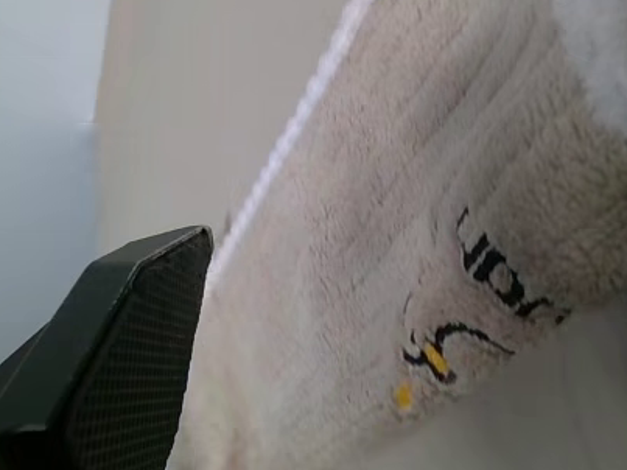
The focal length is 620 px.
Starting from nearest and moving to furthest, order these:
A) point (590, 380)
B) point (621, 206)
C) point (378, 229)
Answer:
point (621, 206), point (590, 380), point (378, 229)

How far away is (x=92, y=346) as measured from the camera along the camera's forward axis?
0.064 metres

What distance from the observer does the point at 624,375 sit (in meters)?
0.088

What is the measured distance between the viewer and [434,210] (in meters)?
0.102

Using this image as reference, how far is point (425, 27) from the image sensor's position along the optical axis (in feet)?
0.365

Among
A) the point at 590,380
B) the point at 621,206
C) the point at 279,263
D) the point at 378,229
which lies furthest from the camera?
the point at 279,263

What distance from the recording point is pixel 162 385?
0.083 metres

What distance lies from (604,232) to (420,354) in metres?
0.047

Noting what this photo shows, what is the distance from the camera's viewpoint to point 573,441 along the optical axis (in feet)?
0.325

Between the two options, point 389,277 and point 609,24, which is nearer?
point 609,24

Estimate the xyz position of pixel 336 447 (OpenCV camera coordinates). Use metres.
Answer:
(0.006, 0.052, 0.154)

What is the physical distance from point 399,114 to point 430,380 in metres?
0.051

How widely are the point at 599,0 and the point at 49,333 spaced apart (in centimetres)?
7.3

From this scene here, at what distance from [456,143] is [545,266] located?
30 millimetres

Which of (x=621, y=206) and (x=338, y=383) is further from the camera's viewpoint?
(x=338, y=383)

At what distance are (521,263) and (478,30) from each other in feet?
0.129

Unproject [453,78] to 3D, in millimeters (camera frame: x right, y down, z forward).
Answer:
(24, -27, 102)

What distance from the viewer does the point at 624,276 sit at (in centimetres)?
7.3

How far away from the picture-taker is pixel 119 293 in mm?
71

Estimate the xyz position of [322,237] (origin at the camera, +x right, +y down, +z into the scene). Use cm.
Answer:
(0.3, 0.0, 15.1)

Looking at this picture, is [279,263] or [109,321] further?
[279,263]

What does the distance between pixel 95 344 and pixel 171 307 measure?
2.2 cm

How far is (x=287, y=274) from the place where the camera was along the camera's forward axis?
0.572ft
